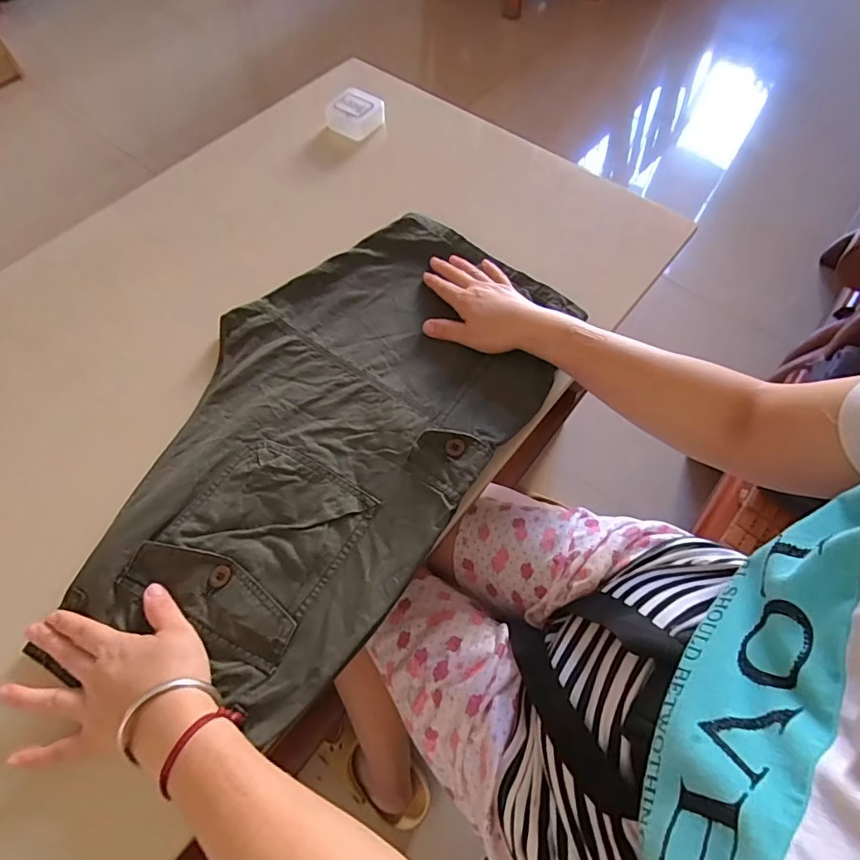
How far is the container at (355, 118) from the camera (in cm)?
69.1
